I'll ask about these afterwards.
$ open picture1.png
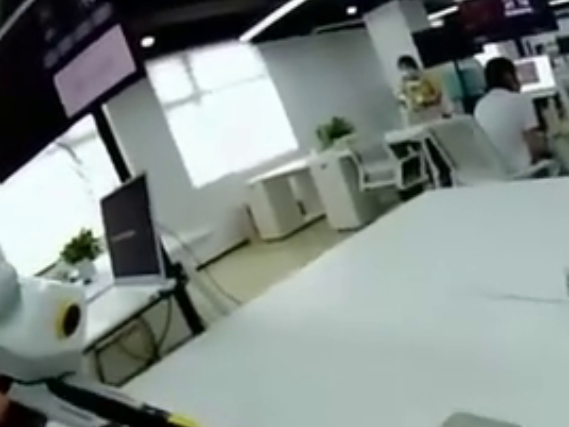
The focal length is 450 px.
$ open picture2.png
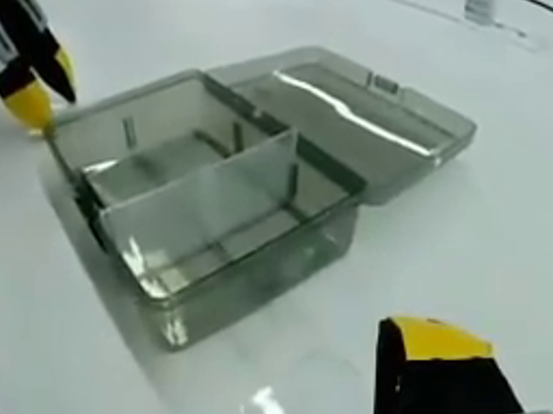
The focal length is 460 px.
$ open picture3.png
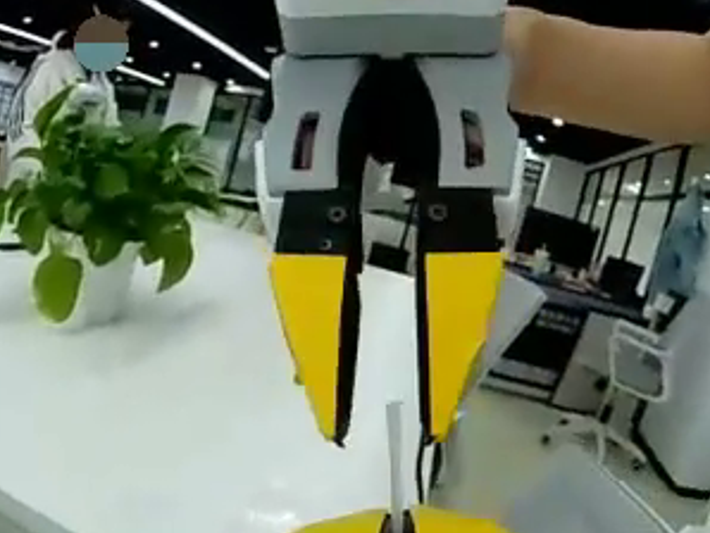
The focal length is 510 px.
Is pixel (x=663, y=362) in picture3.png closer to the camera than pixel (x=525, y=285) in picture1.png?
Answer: No.
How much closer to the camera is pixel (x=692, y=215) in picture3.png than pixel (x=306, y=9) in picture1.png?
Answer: 3.31 m.
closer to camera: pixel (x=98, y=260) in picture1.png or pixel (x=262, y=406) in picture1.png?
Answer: Pixel (x=262, y=406) in picture1.png.
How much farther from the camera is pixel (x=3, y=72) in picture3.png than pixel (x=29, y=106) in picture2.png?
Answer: 3.82 m.
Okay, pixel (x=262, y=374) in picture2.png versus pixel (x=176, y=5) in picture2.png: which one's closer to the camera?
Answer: Pixel (x=262, y=374) in picture2.png.
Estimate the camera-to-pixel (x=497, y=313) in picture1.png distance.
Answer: 0.53 m.
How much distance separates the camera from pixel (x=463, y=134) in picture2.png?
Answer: 0.28 m.
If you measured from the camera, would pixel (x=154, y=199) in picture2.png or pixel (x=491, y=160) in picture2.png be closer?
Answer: Pixel (x=154, y=199) in picture2.png.
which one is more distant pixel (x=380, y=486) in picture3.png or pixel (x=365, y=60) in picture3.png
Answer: Pixel (x=380, y=486) in picture3.png.
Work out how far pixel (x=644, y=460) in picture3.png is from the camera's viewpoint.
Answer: 2.22 m.
